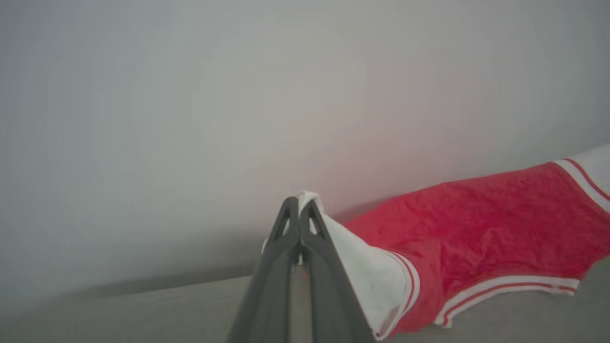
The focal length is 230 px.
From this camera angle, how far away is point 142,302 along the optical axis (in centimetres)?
22.3

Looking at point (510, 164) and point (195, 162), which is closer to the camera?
point (195, 162)

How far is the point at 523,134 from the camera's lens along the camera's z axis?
0.293 metres

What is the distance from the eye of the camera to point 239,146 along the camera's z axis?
0.237 metres

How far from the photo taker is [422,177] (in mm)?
297

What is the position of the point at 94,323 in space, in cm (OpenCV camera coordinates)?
(-19.2, 14.5, 20.0)

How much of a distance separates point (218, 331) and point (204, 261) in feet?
0.453

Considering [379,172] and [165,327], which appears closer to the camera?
[165,327]

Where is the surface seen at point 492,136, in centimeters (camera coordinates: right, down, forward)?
(23.6, -3.5, 28.9)

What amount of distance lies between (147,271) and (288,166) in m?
0.247

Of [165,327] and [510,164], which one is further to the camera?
[510,164]

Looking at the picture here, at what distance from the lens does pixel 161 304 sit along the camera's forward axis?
0.223 m

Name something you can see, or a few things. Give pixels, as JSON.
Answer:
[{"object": "plain grey wall", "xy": [238, 118]}, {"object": "garment", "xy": [482, 224]}]

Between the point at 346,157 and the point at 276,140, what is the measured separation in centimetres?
8.0

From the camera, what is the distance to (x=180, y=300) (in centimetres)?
22.9

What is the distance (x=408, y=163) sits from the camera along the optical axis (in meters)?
0.284

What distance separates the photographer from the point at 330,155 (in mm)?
256

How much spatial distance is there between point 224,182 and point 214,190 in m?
0.016
